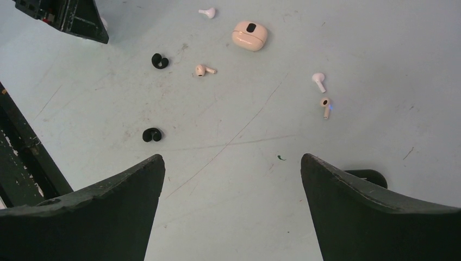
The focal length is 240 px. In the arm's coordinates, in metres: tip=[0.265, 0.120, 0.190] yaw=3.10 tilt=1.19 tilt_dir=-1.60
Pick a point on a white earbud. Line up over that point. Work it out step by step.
White earbud: at (319, 76)
Where the gripper would land: (237, 183)
Offset right in the picture ≈ 0.127 m
Offset up in the picture ≈ 0.157 m
Picture right, in the arm's axes = (cos(yaw), sin(yaw)) = (cos(3.10), sin(3.10)) = (-0.999, 0.042)
Picture up, in the arm's axes = (-sin(yaw), cos(yaw)) = (-0.042, -0.999)
Move = offset right · picture right + offset up · picture up = 0.127 · (-0.999, 0.042) + 0.157 · (-0.042, -0.999) = (-0.133, -0.152) m
Target = tip + move = (0.265, 0.120) + (-0.133, -0.152) = (0.132, -0.032) m
Length of the move = √((-0.133)² + (-0.152)²) = 0.202 m
Already lined up (within 0.02 m)? 0.202 ≥ 0.02, so no
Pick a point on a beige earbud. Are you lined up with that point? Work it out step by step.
Beige earbud: at (202, 69)
Where the gripper would land: (237, 183)
Offset right in the picture ≈ -0.052 m
Offset up in the picture ≈ 0.175 m
Picture right, in the arm's axes = (cos(yaw), sin(yaw)) = (cos(3.10), sin(3.10)) = (-0.999, 0.042)
Picture up, in the arm's axes = (-sin(yaw), cos(yaw)) = (-0.042, -0.999)
Move = offset right · picture right + offset up · picture up = -0.052 · (-0.999, 0.042) + 0.175 · (-0.042, -0.999) = (0.045, -0.177) m
Target = tip + move = (0.265, 0.120) + (0.045, -0.177) = (0.310, -0.057) m
Length of the move = √(0.045² + (-0.177)²) = 0.183 m
Lined up (within 0.02 m)? 0.183 ≥ 0.02, so no
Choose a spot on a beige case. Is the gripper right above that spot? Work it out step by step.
Beige case: at (250, 32)
Where the gripper would land: (237, 183)
Offset right in the picture ≈ 0.024 m
Offset up in the picture ≈ 0.228 m
Picture right, in the arm's axes = (cos(yaw), sin(yaw)) = (cos(3.10), sin(3.10)) = (-0.999, 0.042)
Picture up, in the arm's axes = (-sin(yaw), cos(yaw)) = (-0.042, -0.999)
Move = offset right · picture right + offset up · picture up = 0.024 · (-0.999, 0.042) + 0.228 · (-0.042, -0.999) = (-0.034, -0.227) m
Target = tip + move = (0.265, 0.120) + (-0.034, -0.227) = (0.231, -0.107) m
Length of the move = √((-0.034)² + (-0.227)²) = 0.230 m
Lined up (within 0.02 m)? 0.230 ≥ 0.02, so no
